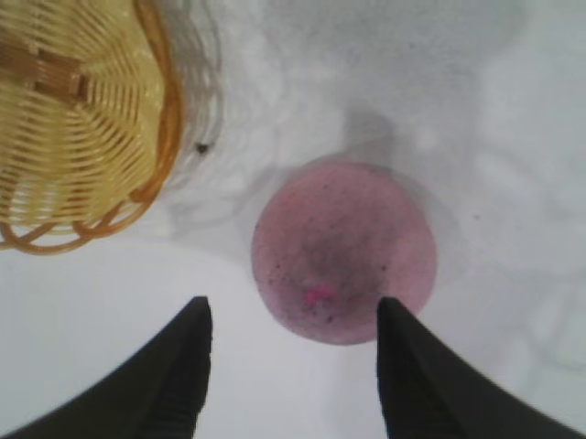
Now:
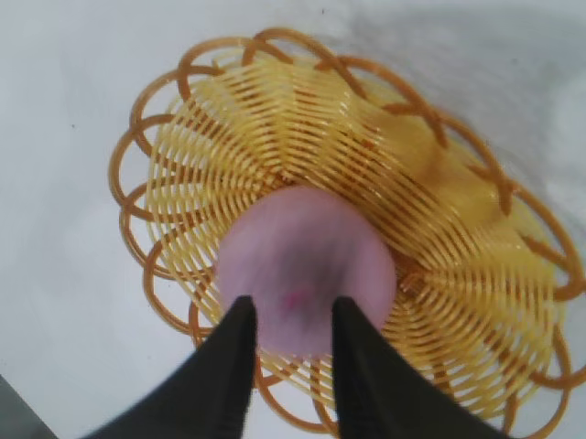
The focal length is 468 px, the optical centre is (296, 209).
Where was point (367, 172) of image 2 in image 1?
out of view
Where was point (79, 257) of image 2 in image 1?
out of view
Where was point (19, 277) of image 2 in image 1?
out of view
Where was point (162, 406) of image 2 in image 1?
on the gripper
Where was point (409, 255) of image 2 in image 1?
[60, 53]
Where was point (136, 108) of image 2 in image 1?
out of view
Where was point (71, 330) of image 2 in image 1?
out of view
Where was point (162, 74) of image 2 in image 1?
out of view
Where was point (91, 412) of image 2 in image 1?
out of view
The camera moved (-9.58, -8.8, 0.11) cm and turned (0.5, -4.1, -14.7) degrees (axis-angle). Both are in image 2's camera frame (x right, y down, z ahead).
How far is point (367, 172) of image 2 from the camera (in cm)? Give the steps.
Match in image 1: out of view, so can't triangulate
Depth by eye ≈ 16.9 cm
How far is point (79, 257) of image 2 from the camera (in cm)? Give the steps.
Match in image 1: out of view, so can't triangulate
Depth by eye ≈ 23.7 cm
